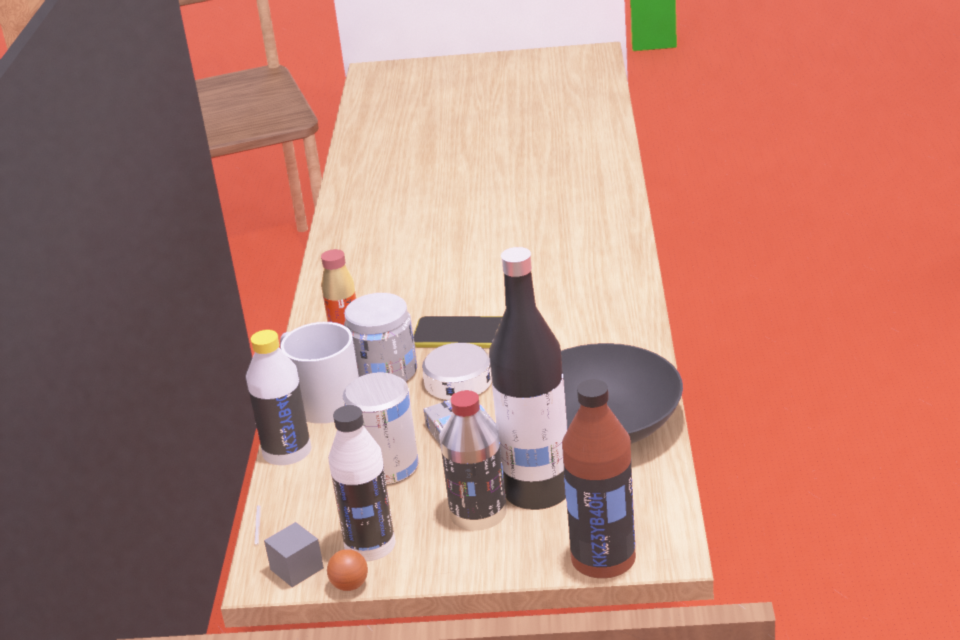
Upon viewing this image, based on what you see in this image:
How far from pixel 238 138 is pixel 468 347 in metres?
1.61

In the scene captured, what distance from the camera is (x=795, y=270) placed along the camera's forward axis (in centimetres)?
351.0

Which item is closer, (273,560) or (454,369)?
(273,560)

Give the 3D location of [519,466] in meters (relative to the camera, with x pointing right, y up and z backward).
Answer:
(0.043, -0.158, -1.608)

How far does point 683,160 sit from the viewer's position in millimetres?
4054

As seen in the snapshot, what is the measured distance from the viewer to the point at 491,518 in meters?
1.61

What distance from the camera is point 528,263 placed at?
1.50 m

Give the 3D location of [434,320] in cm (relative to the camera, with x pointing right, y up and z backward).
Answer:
(-6.0, -0.1, -197.5)

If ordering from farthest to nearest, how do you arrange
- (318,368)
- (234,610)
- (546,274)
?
(546,274), (318,368), (234,610)

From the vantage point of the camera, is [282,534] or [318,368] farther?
[318,368]

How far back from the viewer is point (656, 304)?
197.3 cm

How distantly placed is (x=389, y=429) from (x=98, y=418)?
65.4cm

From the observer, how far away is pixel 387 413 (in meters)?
1.64

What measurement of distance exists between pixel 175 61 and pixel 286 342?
1.07m

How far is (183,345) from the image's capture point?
262.4cm

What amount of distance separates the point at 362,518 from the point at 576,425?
260 mm

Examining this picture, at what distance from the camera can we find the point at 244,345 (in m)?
3.11
